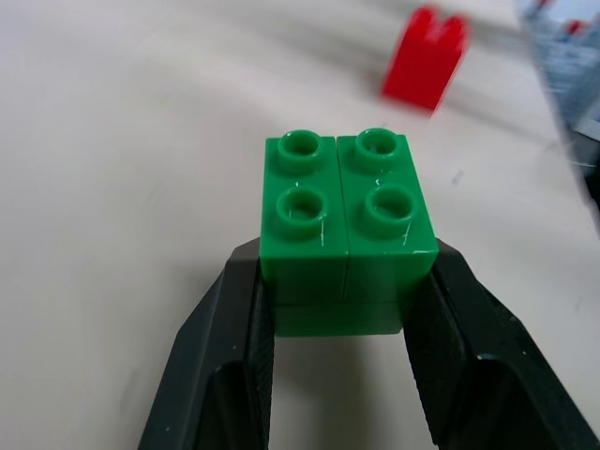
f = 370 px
pixel 440,431-to-pixel 174,287 depth gap (cm): 3.5
estimated 3D distance, pixel 229,289 to pixel 429,424 (cm): 5.1
range to pixel 370,298 (cm): 7.8
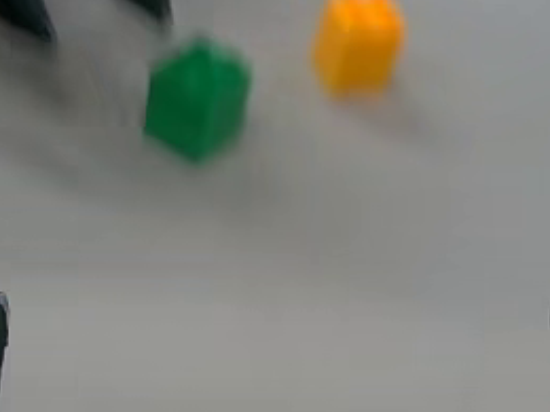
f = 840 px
pixel 178,161-to-pixel 312,79 depth gap (cm): 6.0
estimated 3D distance, pixel 223,53 to pixel 331,83 (cm): 7.1
range to pixel 223,53 (cm): 34.6
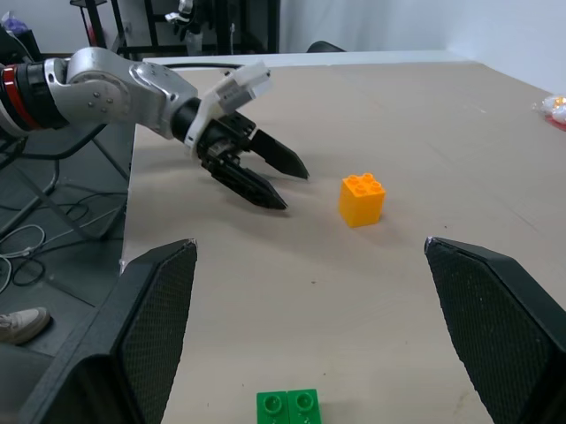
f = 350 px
pixel 536,383-to-pixel 368,396 depth gap (cm): 14.2
estimated 3D distance, pixel 83,119 to pixel 539,262 (cm): 42.7
range to pixel 83,119 (cm): 32.4
